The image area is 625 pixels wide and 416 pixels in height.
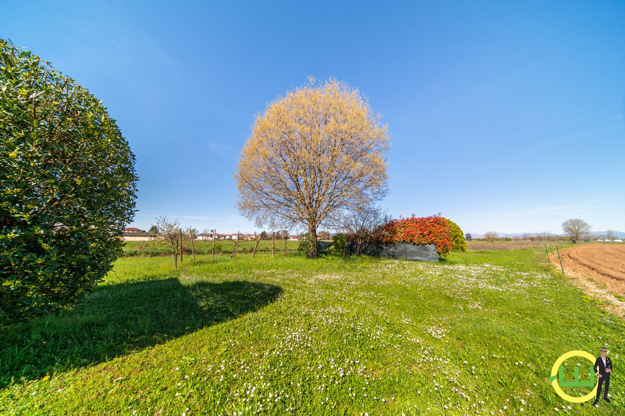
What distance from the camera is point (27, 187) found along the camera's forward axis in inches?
155

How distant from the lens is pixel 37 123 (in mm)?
3945

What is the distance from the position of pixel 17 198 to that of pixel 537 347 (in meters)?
12.0

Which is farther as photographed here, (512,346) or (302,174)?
(302,174)

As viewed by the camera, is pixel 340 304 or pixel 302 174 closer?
pixel 340 304

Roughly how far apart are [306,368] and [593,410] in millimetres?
4970

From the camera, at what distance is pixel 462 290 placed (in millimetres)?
9547

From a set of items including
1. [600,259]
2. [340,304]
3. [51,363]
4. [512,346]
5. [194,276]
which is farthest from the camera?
[600,259]

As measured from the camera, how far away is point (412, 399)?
3.50 metres

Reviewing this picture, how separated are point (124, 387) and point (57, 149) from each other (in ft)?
16.5

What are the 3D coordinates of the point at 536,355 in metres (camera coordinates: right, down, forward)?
(5.26, 3.47, 4.62)

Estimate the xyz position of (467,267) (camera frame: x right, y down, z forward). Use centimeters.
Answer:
(1200, 459, 1521)

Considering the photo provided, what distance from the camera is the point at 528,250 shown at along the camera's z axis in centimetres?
3350

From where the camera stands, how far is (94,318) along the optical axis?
6012mm

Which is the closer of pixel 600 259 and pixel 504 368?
pixel 504 368

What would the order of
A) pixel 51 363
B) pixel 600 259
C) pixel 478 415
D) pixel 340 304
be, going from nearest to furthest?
1. pixel 478 415
2. pixel 51 363
3. pixel 340 304
4. pixel 600 259

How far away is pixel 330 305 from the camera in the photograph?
7535mm

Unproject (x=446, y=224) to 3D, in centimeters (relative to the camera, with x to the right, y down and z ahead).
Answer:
(1238, 149, 1822)

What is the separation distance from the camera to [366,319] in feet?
21.0

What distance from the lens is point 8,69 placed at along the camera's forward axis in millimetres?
4051

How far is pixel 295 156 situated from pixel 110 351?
16.0 m

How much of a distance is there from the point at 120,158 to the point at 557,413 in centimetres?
1098

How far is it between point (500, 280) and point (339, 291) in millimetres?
9689
